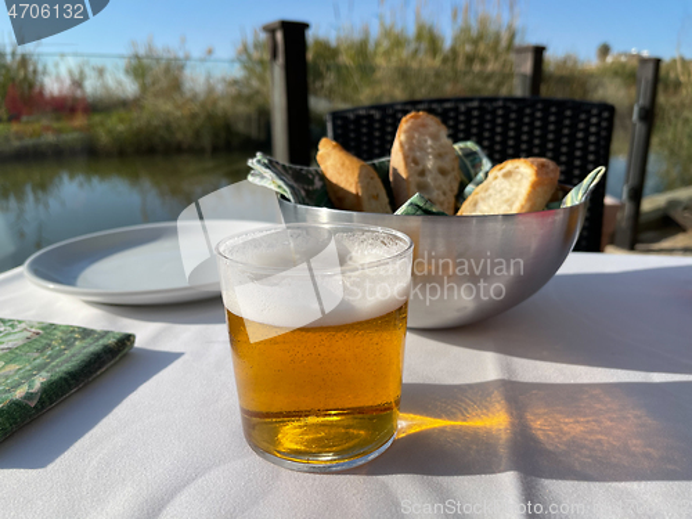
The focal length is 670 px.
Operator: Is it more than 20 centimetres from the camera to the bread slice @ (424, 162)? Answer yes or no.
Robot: yes
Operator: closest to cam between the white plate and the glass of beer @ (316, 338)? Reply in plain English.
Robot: Should be the glass of beer.
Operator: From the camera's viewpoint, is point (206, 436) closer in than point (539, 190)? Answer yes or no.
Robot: yes
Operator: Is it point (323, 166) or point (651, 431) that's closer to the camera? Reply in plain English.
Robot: I'd say point (651, 431).
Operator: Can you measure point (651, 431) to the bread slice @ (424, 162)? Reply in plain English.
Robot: Just about 22.7 centimetres.
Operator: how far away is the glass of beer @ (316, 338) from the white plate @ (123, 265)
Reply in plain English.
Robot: Somewhere around 28.5 centimetres.
